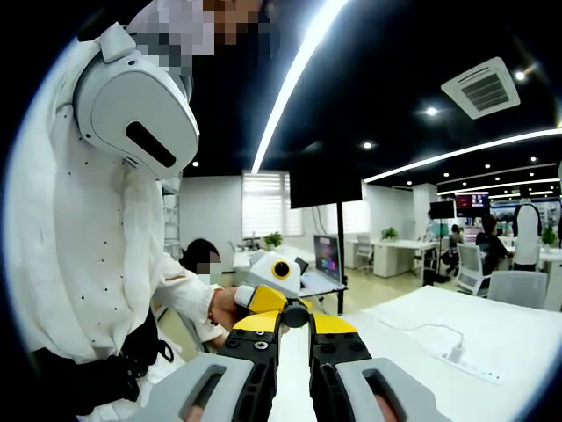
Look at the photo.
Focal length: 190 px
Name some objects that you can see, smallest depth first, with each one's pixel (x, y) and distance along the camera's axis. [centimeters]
black monitor: [327, 247], 97.4 cm
black monitor: [323, 178], 97.6 cm
laptop: [326, 276], 99.2 cm
black monitor: [441, 209], 280.5 cm
green potted plant: [272, 241], 318.7 cm
white desk: [391, 258], 358.3 cm
green potted plant: [390, 233], 401.2 cm
white office chair: [364, 251], 421.2 cm

